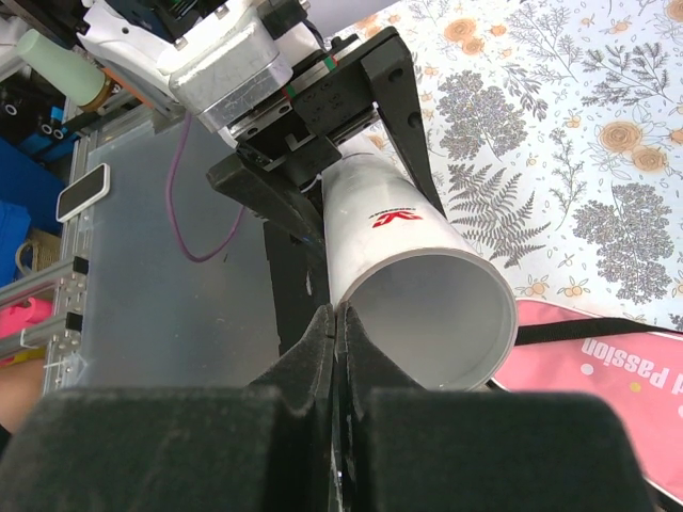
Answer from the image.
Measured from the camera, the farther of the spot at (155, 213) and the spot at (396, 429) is the spot at (155, 213).
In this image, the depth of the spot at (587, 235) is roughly 0.444 meters.
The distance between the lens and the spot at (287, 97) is 0.206 meters.
